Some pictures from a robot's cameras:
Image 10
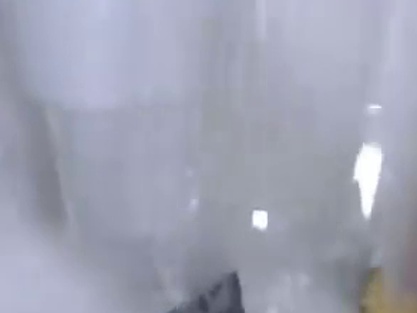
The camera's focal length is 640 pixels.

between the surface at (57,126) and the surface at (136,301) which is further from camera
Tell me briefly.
The surface at (136,301) is farther.
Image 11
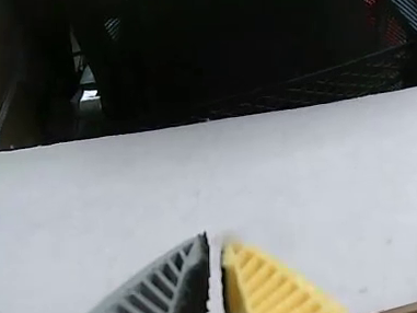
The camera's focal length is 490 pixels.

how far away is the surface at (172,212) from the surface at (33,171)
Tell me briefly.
Close to 5.5 inches.
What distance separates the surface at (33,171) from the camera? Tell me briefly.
Estimated at 17.2 inches.
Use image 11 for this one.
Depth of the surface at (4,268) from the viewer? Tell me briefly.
14.1 inches or so.
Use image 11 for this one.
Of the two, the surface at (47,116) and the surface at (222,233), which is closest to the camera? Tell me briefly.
Closer: the surface at (222,233)
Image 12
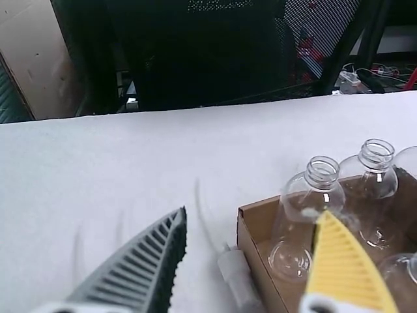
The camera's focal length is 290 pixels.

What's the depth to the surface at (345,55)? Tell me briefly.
It's 21.2 inches away.
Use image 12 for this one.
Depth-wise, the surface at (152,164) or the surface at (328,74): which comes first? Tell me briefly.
The surface at (152,164), I think.
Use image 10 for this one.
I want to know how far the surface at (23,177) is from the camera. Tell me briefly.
It's about 4.8 inches away.
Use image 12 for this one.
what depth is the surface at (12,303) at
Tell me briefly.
That's 9.2 inches.
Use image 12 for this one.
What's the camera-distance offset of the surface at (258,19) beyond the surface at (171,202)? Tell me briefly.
About 7.8 inches.
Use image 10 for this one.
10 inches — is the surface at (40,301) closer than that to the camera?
Yes
